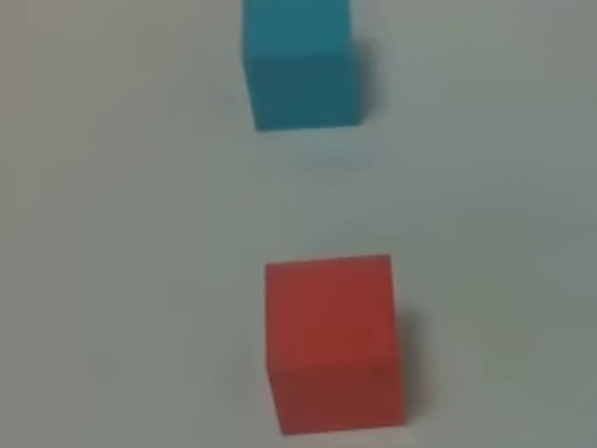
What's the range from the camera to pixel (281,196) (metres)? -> 0.487 metres
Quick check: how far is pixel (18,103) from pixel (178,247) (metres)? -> 0.103 metres
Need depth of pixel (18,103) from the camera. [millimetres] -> 532 millimetres
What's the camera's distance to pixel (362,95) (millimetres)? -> 521 millimetres
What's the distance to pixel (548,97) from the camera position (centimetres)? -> 51.3 centimetres
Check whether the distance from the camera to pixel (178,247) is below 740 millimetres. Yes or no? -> yes
